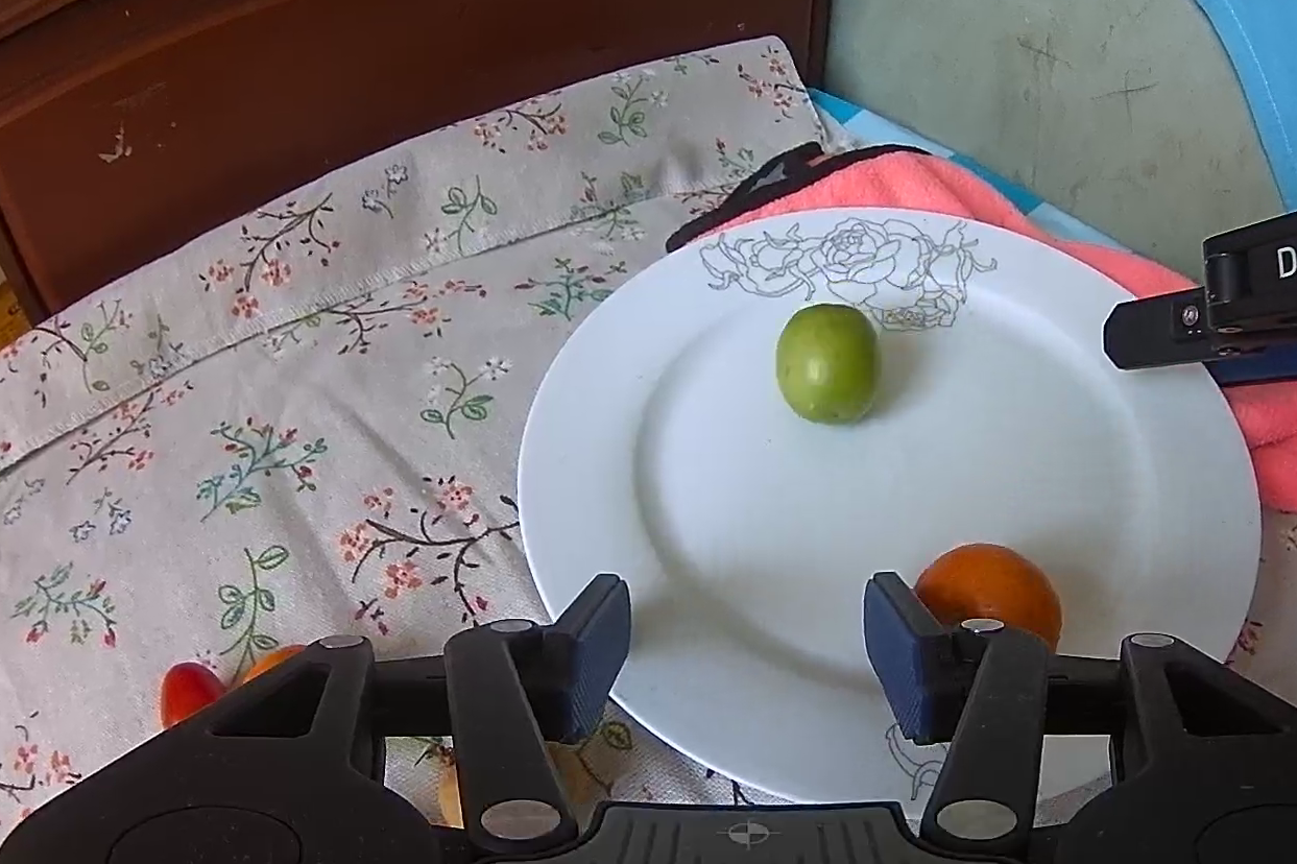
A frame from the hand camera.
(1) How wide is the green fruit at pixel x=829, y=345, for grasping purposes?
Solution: 28 millimeters
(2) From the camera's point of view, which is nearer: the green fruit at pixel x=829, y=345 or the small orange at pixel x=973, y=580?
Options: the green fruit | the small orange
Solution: the small orange
